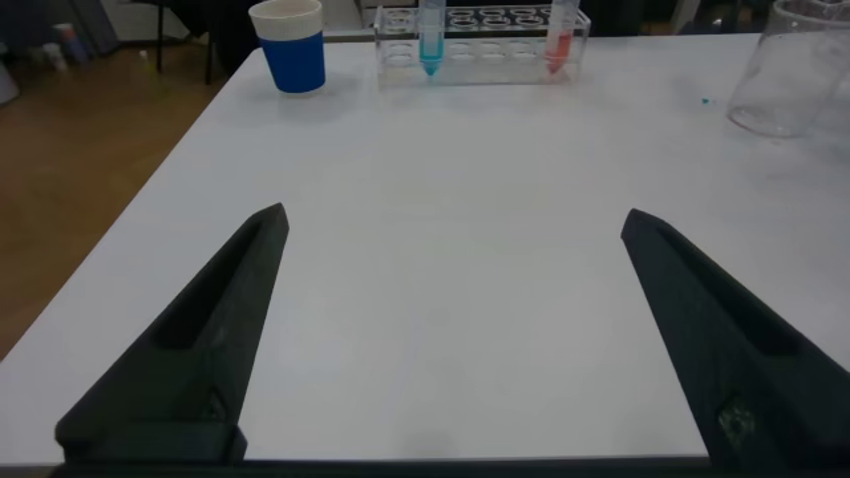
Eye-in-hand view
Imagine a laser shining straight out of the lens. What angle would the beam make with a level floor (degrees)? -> 44
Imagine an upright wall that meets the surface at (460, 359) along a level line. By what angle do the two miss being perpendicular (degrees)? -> 0
